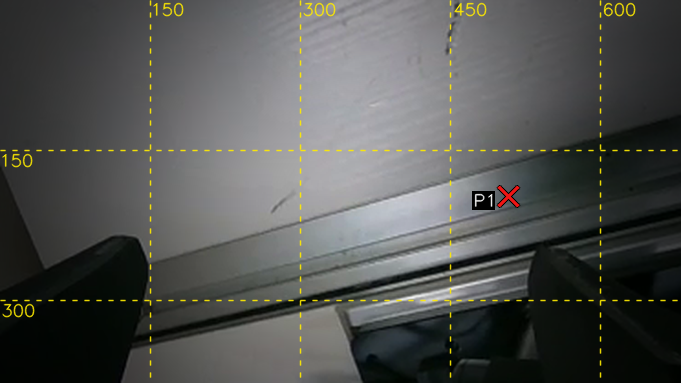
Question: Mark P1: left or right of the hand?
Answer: Right.

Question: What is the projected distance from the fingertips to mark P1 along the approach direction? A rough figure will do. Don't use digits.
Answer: Eleven centimetres.

